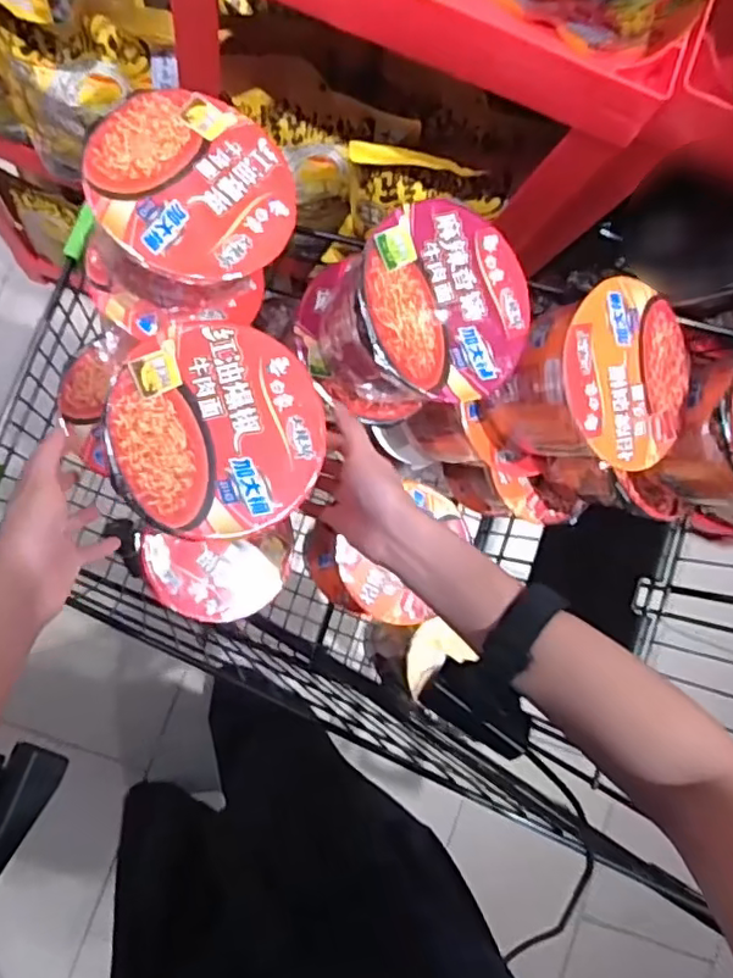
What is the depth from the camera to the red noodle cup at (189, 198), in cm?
50.6
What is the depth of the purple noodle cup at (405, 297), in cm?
55.8
